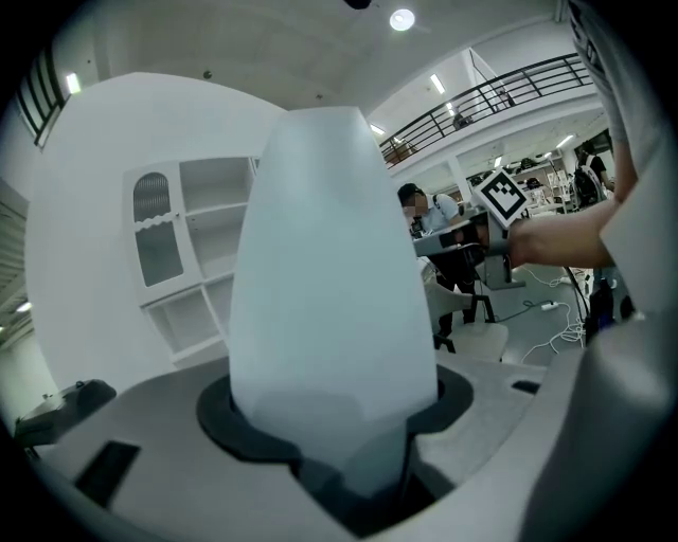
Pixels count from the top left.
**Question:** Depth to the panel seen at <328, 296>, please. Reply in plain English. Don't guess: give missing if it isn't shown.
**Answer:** Somewhere near 6.4 cm.

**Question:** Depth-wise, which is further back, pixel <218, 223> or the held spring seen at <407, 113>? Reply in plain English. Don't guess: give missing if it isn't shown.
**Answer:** missing

